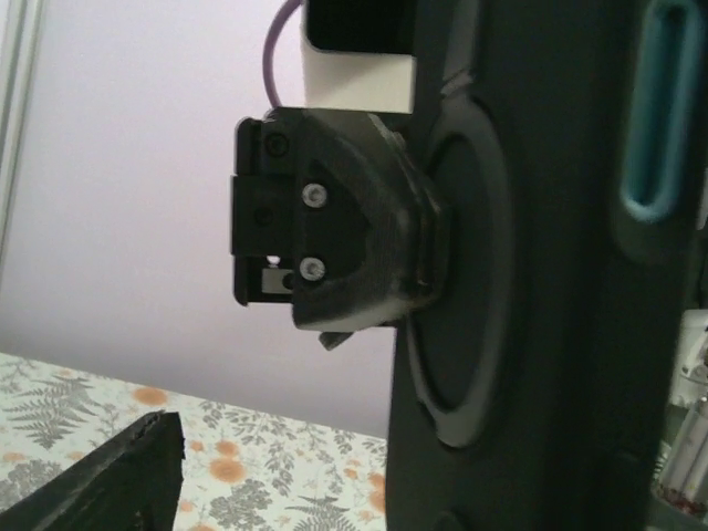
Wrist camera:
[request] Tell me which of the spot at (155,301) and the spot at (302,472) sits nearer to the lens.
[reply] the spot at (302,472)
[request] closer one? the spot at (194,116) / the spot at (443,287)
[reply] the spot at (443,287)
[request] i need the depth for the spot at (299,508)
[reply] 52.9 centimetres
